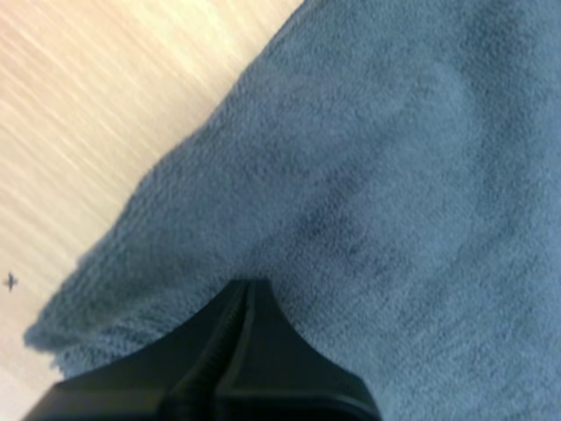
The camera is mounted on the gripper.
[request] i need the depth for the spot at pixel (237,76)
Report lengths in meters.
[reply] Roughly 0.127 m from the viewpoint.
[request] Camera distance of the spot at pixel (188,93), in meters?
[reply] I'd estimate 0.124 m.
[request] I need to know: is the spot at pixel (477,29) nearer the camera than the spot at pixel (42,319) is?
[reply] Nope.
